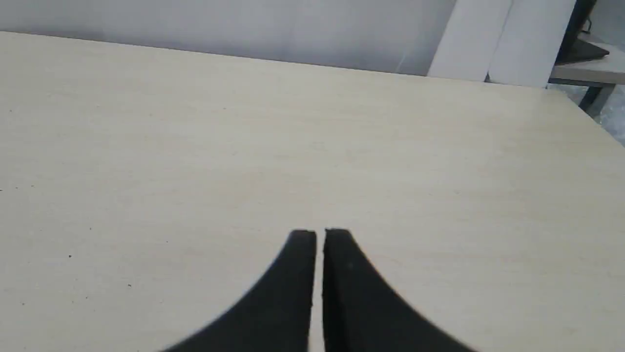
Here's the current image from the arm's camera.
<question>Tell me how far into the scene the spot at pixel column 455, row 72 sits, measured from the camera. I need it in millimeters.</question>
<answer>769 millimeters.</answer>
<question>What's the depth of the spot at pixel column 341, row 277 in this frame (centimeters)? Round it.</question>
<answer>9 centimeters.</answer>
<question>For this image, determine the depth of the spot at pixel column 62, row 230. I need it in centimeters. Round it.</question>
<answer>34 centimeters.</answer>
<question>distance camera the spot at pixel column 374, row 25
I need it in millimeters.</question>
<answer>719 millimeters.</answer>
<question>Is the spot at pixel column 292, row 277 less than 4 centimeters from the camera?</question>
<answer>No.</answer>
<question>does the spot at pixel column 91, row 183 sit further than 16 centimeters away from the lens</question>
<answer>Yes.</answer>
